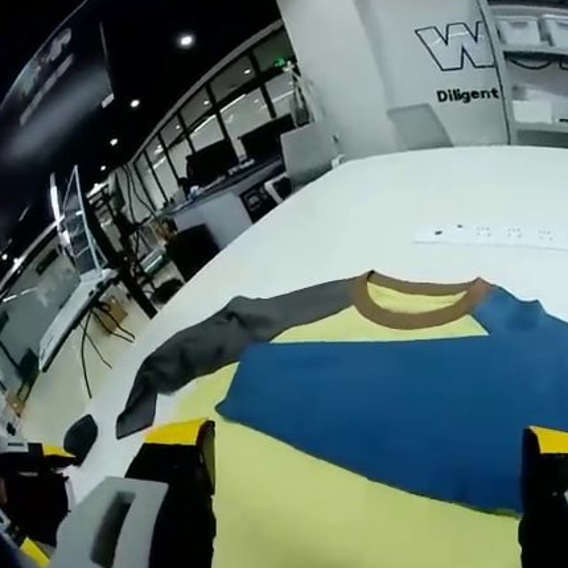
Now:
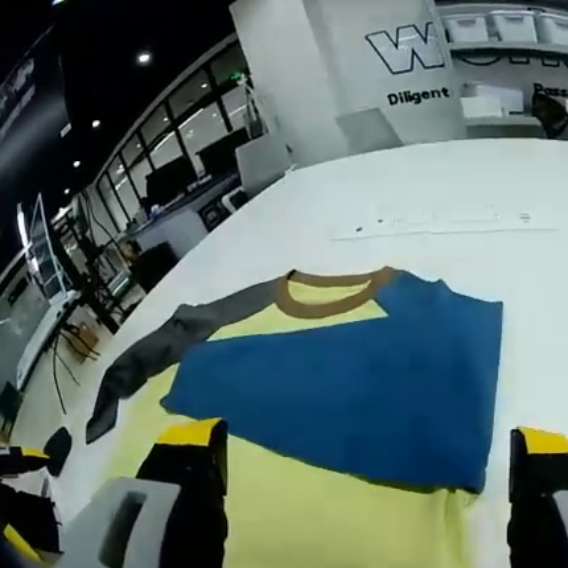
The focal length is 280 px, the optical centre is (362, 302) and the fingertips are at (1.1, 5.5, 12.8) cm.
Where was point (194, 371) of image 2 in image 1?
[255, 375]
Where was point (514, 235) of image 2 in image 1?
out of view
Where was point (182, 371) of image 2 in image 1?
[241, 374]
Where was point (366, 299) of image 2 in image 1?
[462, 313]
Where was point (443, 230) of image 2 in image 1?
[524, 245]
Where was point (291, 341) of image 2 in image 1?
[372, 351]
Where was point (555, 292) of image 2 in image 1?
out of view
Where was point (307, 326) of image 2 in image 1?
[394, 337]
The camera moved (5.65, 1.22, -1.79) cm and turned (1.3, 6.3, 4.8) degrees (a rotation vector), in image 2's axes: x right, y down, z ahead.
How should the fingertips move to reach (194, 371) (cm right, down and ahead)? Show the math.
Match in image 1: (255, 375)
Lens distortion: too large to triangulate
Depth by eye ≈ 24.4 cm
Right of the camera ≈ -17.2 cm
Down from the camera ≈ 7.2 cm
Offset = (right, down, depth) - fingertips = (-17.2, 7.2, 24.4) - (1.1, 5.5, 12.8) = (-18.3, 1.7, 11.6) cm
Is that point where the fingertips would close? no
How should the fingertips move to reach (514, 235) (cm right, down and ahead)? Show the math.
Match in image 1: out of view, so can't triangulate
Depth by eye ≈ 28.5 cm
Right of the camera ≈ 17.8 cm
Down from the camera ≈ -7.8 cm
Offset = (right, down, depth) - fingertips = (17.8, -7.8, 28.5) - (1.1, 5.5, 12.8) = (16.7, -13.3, 15.7) cm
Is that point where the fingertips would close? no
